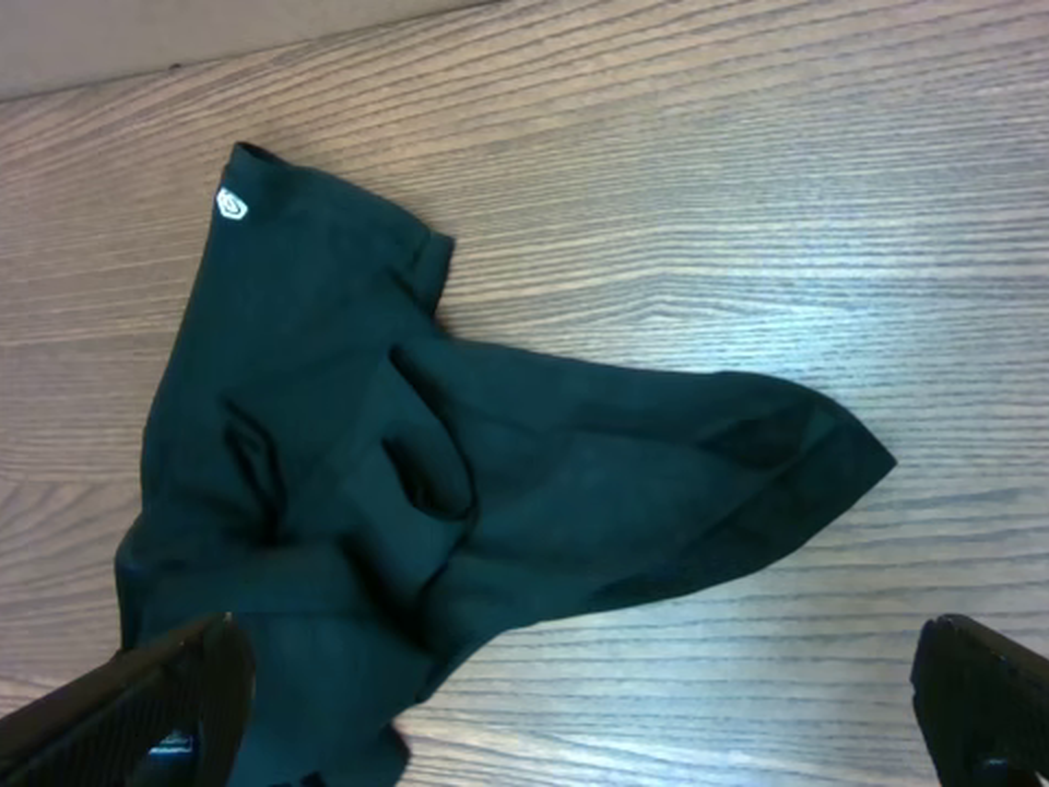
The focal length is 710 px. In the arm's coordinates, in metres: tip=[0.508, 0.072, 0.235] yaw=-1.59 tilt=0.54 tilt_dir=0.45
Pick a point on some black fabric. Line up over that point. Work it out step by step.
Black fabric: pixel (425, 490)
Going straight down, the gripper lands at: (715, 494)
Offset right in the picture ≈ -0.140 m
Offset up in the picture ≈ -0.004 m
Picture right, in the arm's axes = (cos(yaw), sin(yaw)) = (cos(-1.59), sin(-1.59)) = (-0.019, -1.000)
Picture up, in the arm's axes = (-sin(yaw), cos(yaw)) = (1.000, -0.019)
Move = offset right · picture right + offset up · picture up = -0.140 · (-0.019, -1.000) + (-0.004) · (1.000, -0.019) = (-0.001, 0.140) m
Goal = tip + move = (0.508, 0.072) + (-0.001, 0.140) = (0.507, 0.212) m
Length of the move = √((-0.001)² + 0.140²) = 0.140 m
Lined up before the move (within 0.02 m)? 0.140 ≥ 0.02, so no
